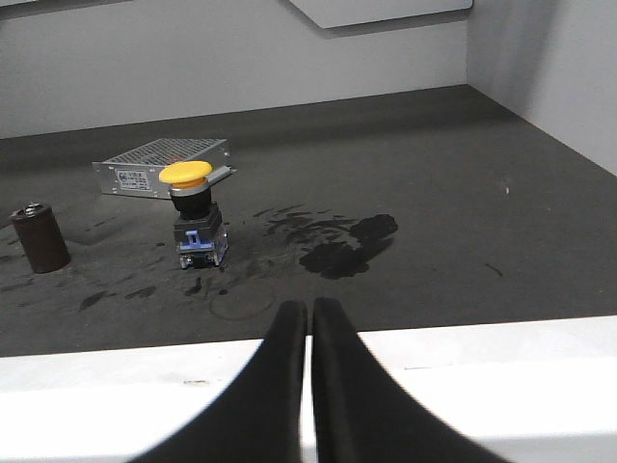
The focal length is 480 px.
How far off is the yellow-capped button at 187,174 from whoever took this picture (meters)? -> Looks like 0.341 meters.
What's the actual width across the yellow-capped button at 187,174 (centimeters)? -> It's about 3.4 centimeters across.
